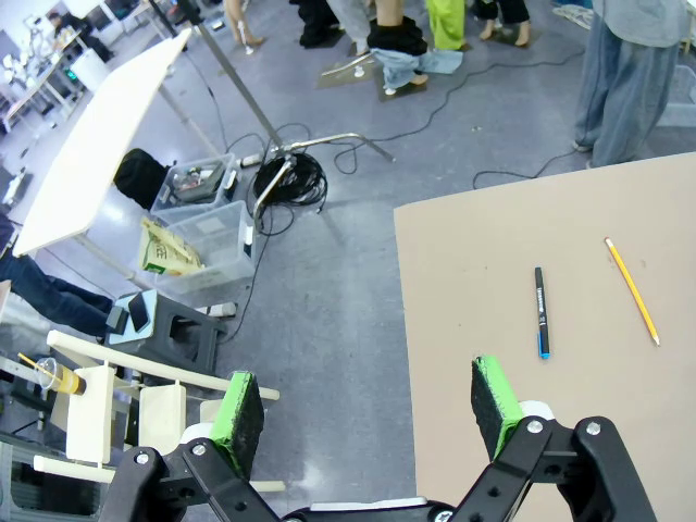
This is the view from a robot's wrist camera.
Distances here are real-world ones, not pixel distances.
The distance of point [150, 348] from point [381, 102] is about 1.8 meters.
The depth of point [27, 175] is 3.9 meters.
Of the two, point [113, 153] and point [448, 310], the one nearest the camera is point [448, 310].
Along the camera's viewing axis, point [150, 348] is 1.3 meters out.
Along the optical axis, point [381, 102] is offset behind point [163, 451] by 1.0 meters.
